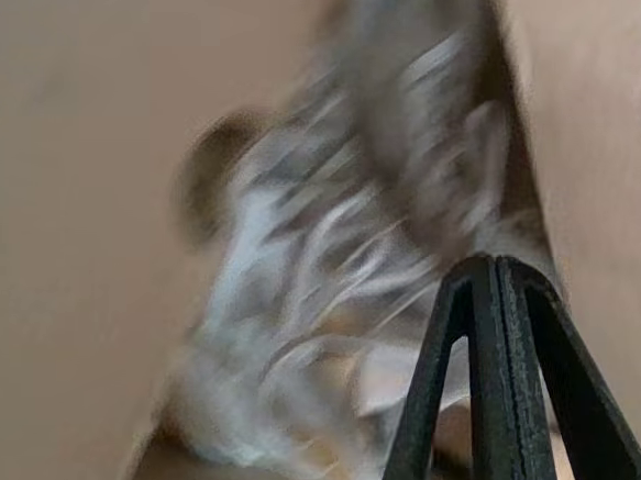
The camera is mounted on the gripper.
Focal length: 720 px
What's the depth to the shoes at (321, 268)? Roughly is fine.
28 cm
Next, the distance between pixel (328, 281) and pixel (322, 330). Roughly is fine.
2 cm
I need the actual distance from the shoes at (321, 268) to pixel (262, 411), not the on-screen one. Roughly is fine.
7 cm
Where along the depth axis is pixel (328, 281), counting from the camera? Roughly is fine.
28 cm
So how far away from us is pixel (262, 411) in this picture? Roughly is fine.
30 cm
